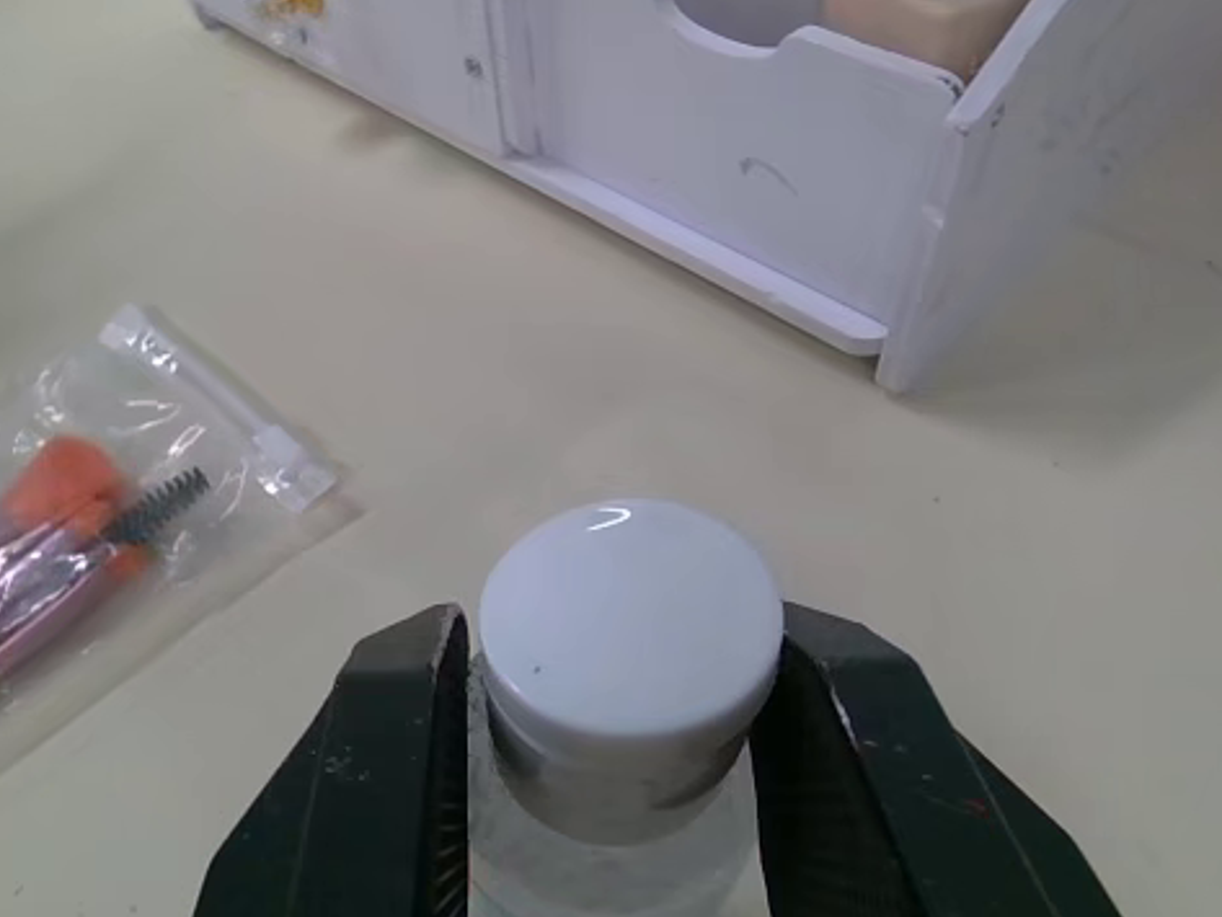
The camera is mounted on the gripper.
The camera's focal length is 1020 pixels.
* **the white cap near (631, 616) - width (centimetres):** 2.3
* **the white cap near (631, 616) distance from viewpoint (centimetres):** 8.3
